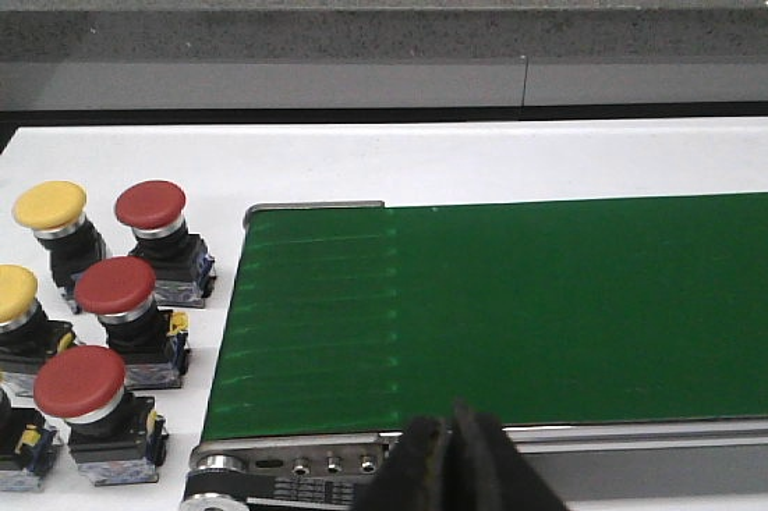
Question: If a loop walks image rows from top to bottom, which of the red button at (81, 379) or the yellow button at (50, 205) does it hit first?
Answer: the yellow button

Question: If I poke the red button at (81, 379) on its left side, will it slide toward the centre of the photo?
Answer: yes

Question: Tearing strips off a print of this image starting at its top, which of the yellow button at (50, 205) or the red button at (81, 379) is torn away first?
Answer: the yellow button

